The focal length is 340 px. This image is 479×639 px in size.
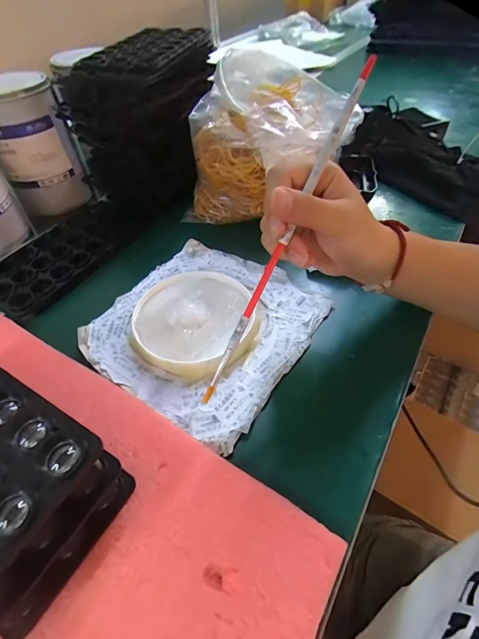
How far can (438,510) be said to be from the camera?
60.7 cm

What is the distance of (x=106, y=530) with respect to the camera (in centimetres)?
22.6

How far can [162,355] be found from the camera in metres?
0.308

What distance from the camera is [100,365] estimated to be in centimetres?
31.9

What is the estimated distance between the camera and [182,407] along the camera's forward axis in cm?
28.9

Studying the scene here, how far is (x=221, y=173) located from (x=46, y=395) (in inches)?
12.04

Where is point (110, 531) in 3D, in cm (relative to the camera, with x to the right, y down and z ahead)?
(-8.5, 14.0, 22.5)

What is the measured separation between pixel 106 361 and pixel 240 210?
0.256 metres

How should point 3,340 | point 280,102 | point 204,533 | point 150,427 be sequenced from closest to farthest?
point 204,533, point 150,427, point 3,340, point 280,102

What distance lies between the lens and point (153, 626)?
19.3 cm

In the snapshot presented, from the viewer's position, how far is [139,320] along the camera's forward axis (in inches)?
13.24

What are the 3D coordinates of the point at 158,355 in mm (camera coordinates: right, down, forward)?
(-73, 32, 307)

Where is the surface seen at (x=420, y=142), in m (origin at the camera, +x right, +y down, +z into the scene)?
(0.279, -0.273, 0.529)

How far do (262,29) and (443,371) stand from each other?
1.409 metres

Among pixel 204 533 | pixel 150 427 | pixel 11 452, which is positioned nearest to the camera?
pixel 11 452

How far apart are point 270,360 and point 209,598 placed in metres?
0.177

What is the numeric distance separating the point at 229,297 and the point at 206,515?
0.200 metres

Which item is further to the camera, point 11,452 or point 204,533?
point 204,533

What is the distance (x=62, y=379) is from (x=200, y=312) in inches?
5.38

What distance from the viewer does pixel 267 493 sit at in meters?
0.235

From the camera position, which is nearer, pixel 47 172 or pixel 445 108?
pixel 47 172

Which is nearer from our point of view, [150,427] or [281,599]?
[281,599]

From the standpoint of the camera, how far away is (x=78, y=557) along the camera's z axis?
0.213 m
